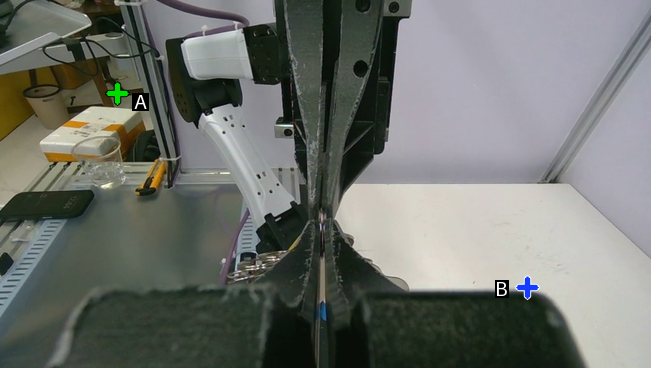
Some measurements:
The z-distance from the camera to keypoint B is 0.614 m.
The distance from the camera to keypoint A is 2.566 m.
